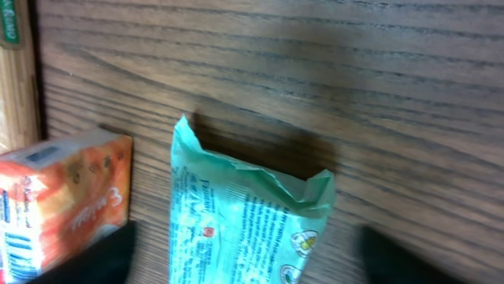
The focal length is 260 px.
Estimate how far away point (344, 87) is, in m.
0.107
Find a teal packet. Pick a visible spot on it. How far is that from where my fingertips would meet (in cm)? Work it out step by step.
Where the fingertips would meet: pixel (249, 235), depth ~ 9.5 cm
Teal packet: pixel (250, 213), depth ~ 10.3 cm
Forward = object depth - fingertip depth = 10.3 - 9.5 = 0.8 cm
Right of the fingertips ~ 0.1 cm
Down from the fingertips ~ -0.6 cm
Distance = sqrt(forward**2 + right**2 + down**2) = sqrt(0.8**2 + 0.1**2 + (-0.6)**2) = 1.0 cm
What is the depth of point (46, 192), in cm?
9.8
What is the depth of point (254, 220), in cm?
10.3
